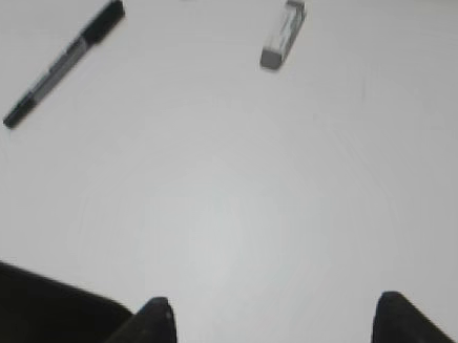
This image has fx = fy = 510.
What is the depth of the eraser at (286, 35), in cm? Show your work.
Real size ≈ 2.0 cm
Endpoints: (273, 29), (296, 40)
Size in the image = sqrt((296 - 273)^2 + (40 - 29)^2) = 25 px
Distance = focal length * real size / size in the image = 510 * 2.0 / 25 = 40.8 cm
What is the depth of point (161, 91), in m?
0.406
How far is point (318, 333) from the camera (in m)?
0.331
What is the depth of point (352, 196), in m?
0.368
